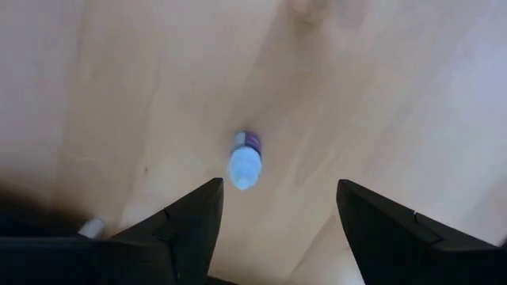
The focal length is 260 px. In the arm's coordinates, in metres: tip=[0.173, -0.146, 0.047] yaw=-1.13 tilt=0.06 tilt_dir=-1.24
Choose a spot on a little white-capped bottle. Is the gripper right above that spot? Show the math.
Little white-capped bottle: pixel (245, 161)
Going straight down, the gripper lands at: (266, 142)
Gap right in the image: about -0.014 m
Gap up in the image: about 0.000 m
Image right, in the arm's axes = (cos(yaw), sin(yaw)) = (cos(-1.13), sin(-1.13)) = (0.427, -0.904)
Image up, in the arm's axes = (-sin(yaw), cos(yaw)) = (0.904, 0.427)
Move = gap right * image right + gap up * image up = -0.014 * (0.427, -0.904) + 0.000 * (0.904, 0.427) = (-0.006, 0.013) m
Goal = tip + move = (0.173, -0.146) + (-0.006, 0.013) = (0.167, -0.133) m
Length of the move = sqrt((-0.006)^2 + 0.013^2) = 0.014 m
Lined up (within 0.02 m)? 0.014 < 0.02, so yes
